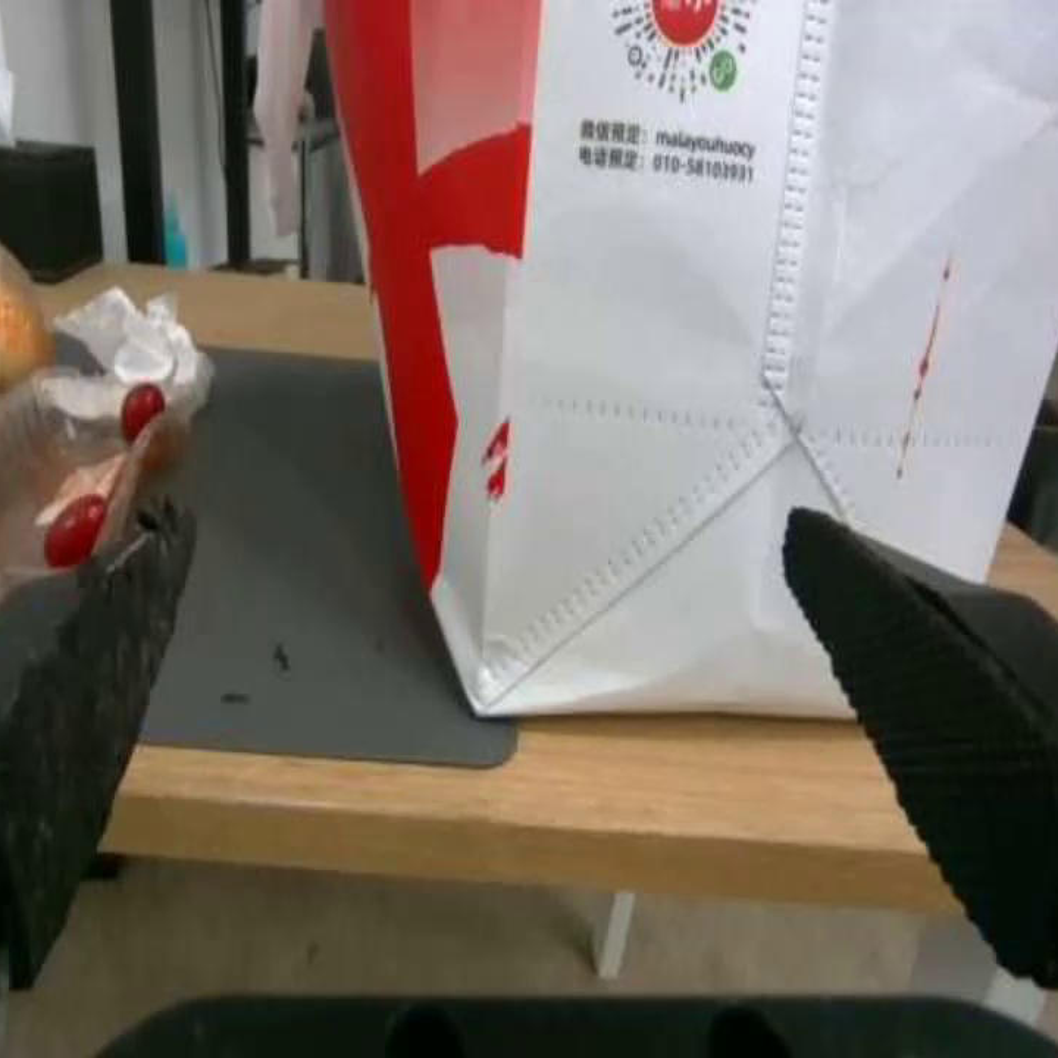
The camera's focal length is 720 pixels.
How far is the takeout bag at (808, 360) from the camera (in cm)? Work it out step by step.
Physical size ≈ 25.1 cm
Edges: (382, 360), (1054, 360)
Apparent size = 1054 - 382 = 672 px
Depth = focal length · physical size / apparent size = 720 · 25.1 / 672 = 26.9 cm
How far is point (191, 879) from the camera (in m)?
1.165
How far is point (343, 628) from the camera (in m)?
0.324
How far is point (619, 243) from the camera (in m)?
0.239
